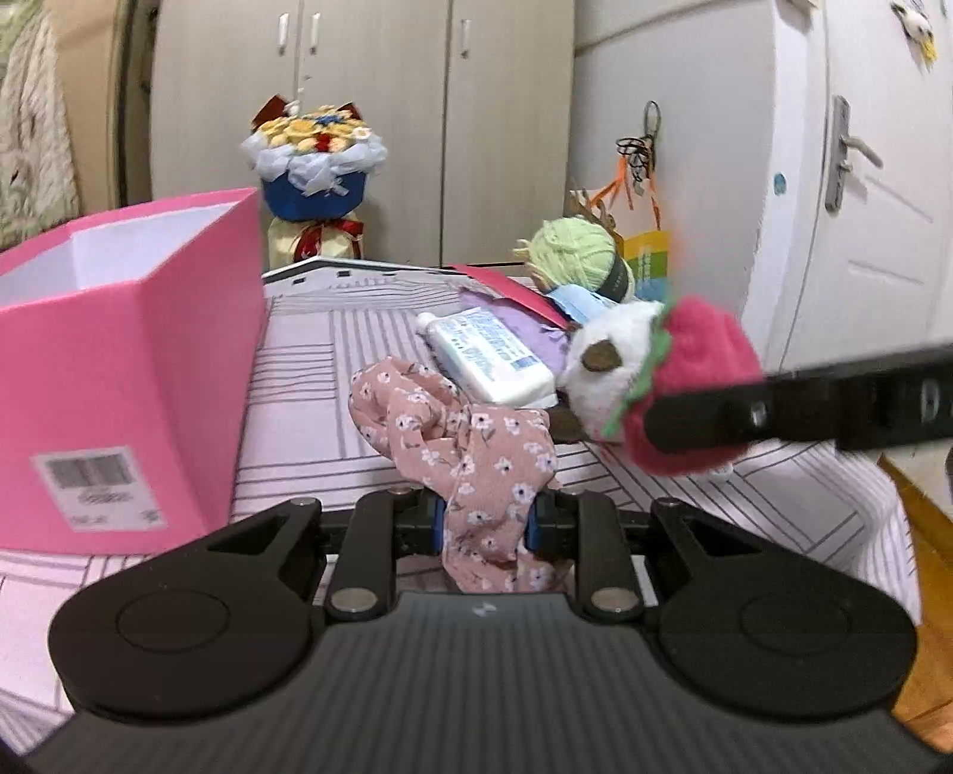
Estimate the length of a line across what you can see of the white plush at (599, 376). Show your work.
True size ≈ 7.0 cm
Edge pixels: (583, 427), (624, 303)
Size in pixels = sqrt((624 - 583)^2 + (427 - 303)^2) = 131 px
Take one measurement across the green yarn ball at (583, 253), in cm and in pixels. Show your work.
True size ≈ 7.3 cm
Edge pixels: (526, 255), (615, 253)
Size in pixels = sqrt((615 - 526)^2 + (255 - 253)^2) = 89 px
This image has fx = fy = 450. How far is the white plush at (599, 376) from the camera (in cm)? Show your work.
Depth = focal length * true size / size in pixels = 450 * 7.0 / 131 = 24.0 cm
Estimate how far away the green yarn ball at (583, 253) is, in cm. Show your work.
Depth = focal length * true size / size in pixels = 450 * 7.3 / 89 = 36.9 cm
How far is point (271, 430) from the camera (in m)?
0.225
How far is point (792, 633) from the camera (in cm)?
4.2
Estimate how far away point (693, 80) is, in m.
0.644
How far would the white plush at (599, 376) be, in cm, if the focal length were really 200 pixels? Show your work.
Depth = focal length * true size / size in pixels = 200 * 7.0 / 131 = 10.7 cm
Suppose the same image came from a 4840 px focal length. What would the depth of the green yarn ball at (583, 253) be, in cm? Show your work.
Depth = focal length * true size / size in pixels = 4840 * 7.3 / 89 = 397.0 cm
